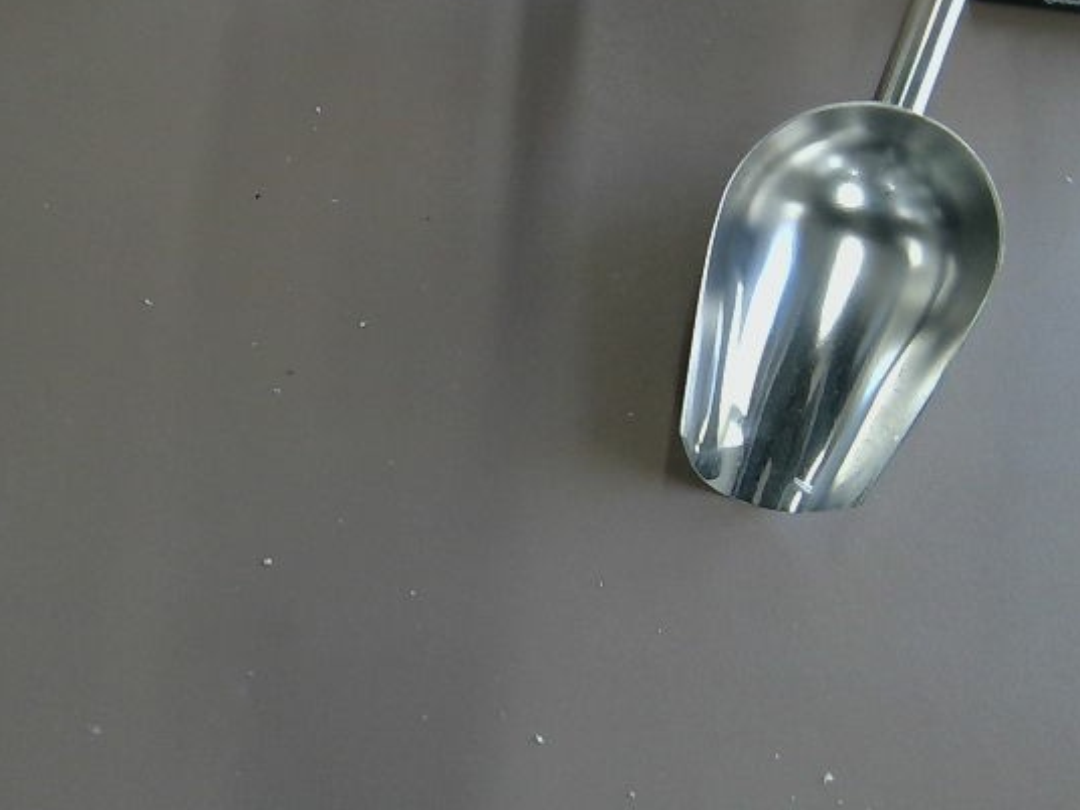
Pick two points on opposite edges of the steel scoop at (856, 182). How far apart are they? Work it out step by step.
Actual size ≈ 9.0 cm
Edges: (765, 137), (1001, 255)
Apparent size = √((1001 − 765)² + (255 − 137)²) = 264 px
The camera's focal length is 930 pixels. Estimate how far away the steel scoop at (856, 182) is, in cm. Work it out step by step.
Distance from the camera = focal length × actual size / apparent size = 930 × 9.0 / 264 = 31.7 cm
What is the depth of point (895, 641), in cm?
33.7
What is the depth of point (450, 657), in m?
0.340
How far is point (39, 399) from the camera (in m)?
0.362
